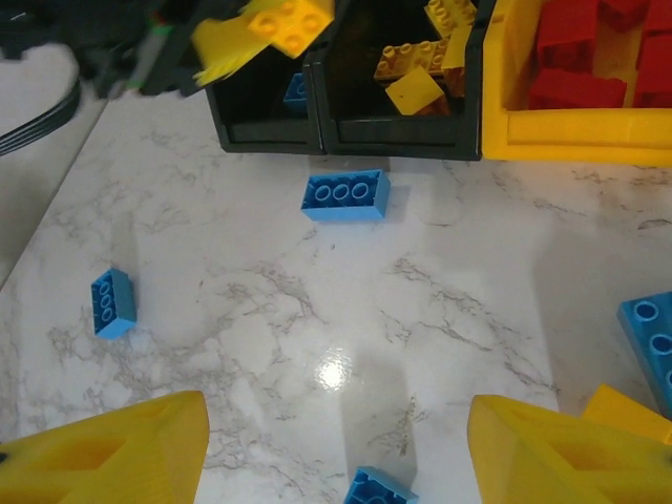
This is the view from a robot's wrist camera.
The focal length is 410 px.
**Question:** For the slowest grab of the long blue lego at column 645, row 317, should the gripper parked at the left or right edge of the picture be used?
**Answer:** Left.

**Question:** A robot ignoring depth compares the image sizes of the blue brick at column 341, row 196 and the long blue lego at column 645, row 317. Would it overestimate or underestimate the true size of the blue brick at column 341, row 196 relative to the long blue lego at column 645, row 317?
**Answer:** Underestimate.

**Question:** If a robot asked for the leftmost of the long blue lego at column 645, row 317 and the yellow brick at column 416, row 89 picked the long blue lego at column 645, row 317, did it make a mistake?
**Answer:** Yes.

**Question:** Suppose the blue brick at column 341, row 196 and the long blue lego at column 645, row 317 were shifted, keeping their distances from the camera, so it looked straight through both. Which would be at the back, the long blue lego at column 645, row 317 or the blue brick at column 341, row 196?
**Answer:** The blue brick.

